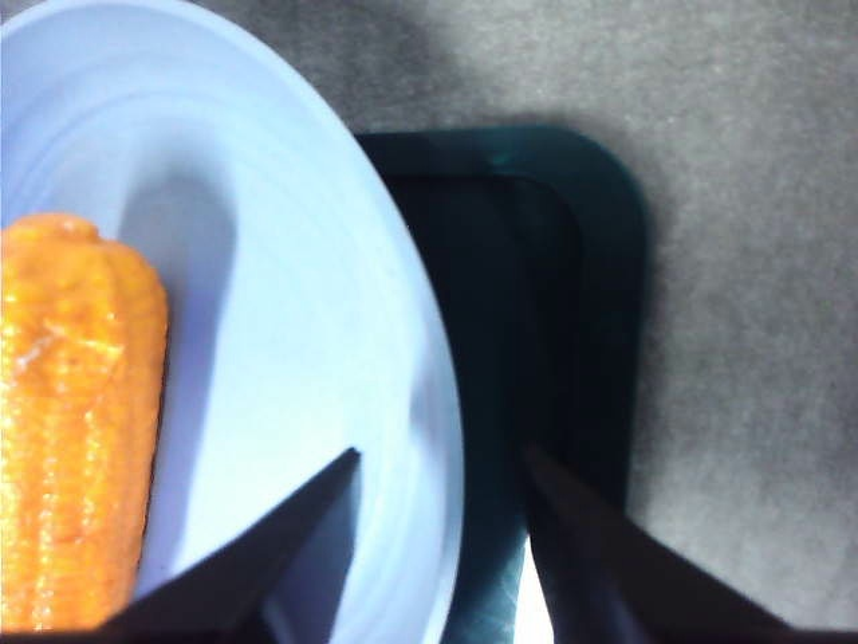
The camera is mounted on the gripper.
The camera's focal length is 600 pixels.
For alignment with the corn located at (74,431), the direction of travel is left.
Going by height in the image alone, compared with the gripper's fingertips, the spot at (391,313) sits higher.
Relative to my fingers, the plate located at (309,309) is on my left.
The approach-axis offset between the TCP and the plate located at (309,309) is 40 millimetres.
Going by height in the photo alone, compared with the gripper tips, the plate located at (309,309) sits higher.
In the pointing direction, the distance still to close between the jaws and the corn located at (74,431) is 18 millimetres.
